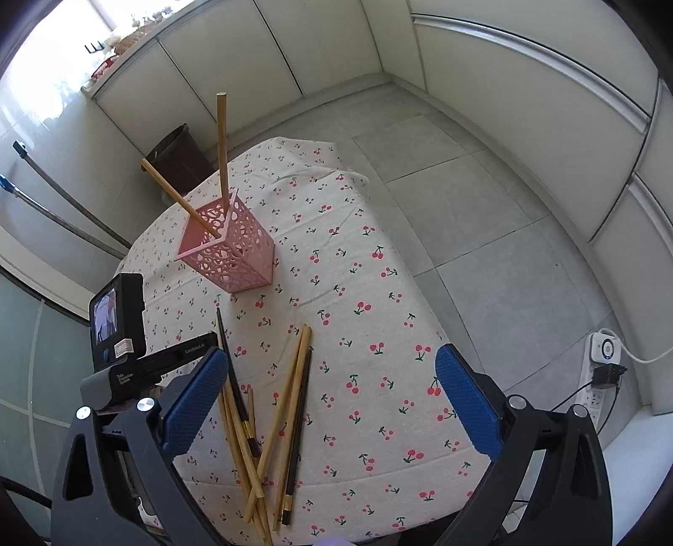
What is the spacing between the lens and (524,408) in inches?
2.22

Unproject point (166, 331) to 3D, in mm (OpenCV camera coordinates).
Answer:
(-262, 85, 345)

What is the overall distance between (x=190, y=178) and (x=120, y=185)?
326 mm

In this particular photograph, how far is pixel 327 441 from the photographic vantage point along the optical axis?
0.210 metres

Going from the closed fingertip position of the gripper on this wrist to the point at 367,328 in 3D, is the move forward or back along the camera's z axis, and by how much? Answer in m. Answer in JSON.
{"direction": "forward", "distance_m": 0.121}

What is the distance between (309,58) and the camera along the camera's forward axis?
0.812 meters

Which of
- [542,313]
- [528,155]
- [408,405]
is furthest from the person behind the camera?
[528,155]

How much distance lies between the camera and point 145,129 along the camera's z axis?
0.815 m

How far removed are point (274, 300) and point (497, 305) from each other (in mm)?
431

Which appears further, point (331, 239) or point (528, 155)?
point (528, 155)

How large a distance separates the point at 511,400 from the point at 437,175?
0.707 meters

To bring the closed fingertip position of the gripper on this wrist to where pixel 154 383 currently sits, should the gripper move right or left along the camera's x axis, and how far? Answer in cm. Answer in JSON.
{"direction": "left", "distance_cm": 14.9}

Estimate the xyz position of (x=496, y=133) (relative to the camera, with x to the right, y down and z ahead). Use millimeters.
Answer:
(441, -384, 508)

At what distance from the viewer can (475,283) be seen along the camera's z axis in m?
0.485

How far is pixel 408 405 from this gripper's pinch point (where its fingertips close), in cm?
12.7

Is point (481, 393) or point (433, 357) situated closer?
point (481, 393)

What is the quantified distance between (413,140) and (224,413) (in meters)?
0.872

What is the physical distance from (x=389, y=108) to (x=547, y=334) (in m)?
0.964

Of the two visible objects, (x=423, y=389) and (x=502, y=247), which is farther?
(x=502, y=247)

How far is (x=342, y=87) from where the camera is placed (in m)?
0.983

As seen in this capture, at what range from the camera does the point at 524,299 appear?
43.0cm

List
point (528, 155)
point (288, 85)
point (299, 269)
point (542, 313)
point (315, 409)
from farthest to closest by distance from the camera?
1. point (288, 85)
2. point (528, 155)
3. point (542, 313)
4. point (299, 269)
5. point (315, 409)

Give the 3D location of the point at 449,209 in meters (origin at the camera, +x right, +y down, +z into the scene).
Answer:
(0.291, -0.168, 0.583)

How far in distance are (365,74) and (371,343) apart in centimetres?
123.6

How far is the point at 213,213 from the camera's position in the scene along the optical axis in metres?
0.284

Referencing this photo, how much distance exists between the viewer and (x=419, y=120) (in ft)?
2.570

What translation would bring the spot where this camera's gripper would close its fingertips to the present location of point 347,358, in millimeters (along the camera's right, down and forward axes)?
(14, 42, 115)
